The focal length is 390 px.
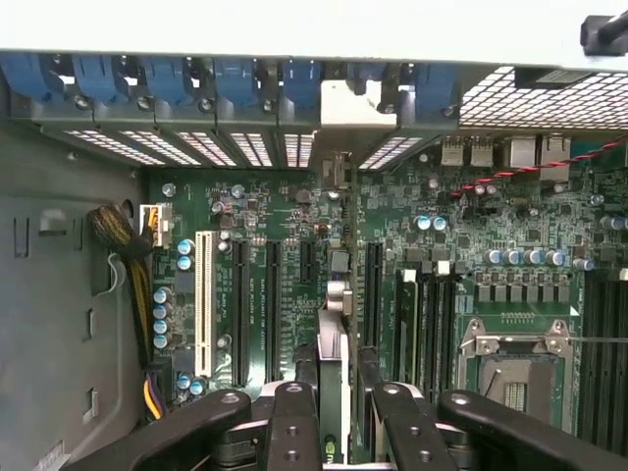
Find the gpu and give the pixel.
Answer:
[332,330]

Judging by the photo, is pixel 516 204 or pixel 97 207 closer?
pixel 97 207

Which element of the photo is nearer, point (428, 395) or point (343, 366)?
point (343, 366)

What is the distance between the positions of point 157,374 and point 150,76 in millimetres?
168

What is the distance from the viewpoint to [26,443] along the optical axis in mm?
138

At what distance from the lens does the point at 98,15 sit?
85 mm

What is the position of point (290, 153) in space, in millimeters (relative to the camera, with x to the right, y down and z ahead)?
(-10, -41, 182)

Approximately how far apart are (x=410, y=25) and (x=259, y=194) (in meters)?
0.160

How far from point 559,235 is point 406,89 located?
0.179m

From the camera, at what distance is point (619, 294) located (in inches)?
9.66

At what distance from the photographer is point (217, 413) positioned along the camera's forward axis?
0.092 m

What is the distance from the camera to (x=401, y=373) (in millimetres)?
241

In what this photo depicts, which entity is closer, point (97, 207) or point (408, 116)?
point (408, 116)

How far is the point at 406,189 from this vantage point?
0.788 ft

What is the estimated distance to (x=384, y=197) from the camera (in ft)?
0.787

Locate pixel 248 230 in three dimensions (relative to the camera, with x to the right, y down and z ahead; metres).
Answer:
(-0.039, -0.006, 0.237)

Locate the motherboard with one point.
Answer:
[286,212]

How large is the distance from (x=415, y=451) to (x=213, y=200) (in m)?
0.191

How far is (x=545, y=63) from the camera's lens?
0.091 m
